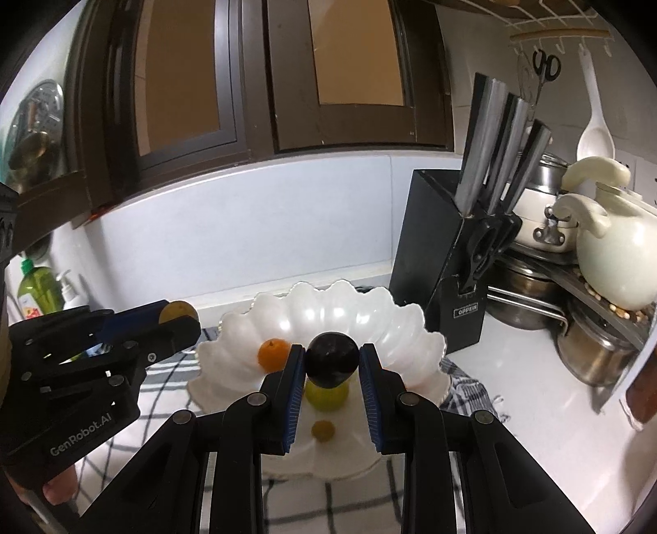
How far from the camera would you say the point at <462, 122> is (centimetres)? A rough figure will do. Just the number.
38
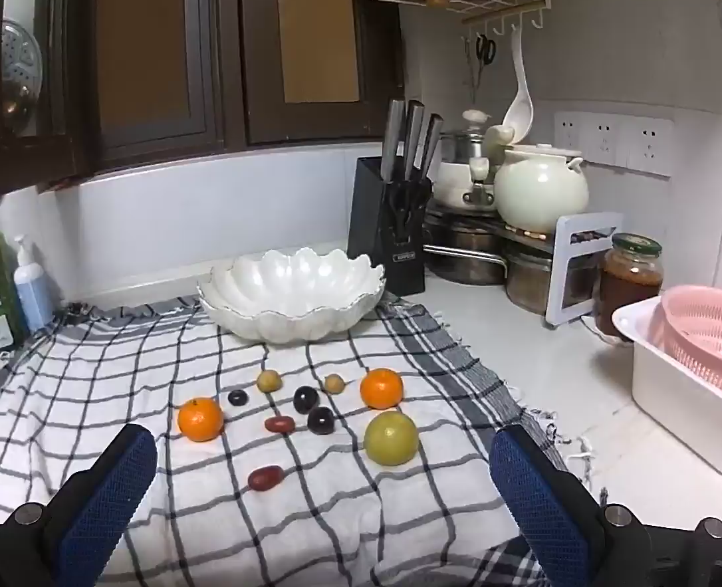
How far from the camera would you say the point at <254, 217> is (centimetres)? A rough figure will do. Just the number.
73
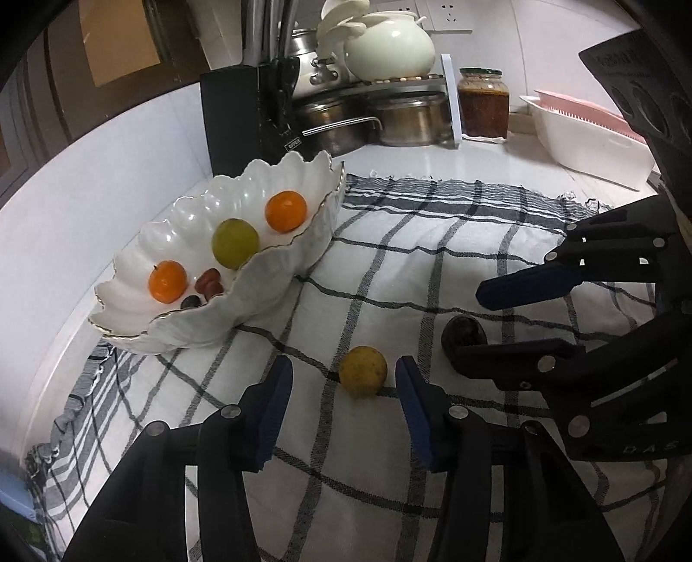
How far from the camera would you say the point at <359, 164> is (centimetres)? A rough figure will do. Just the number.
39
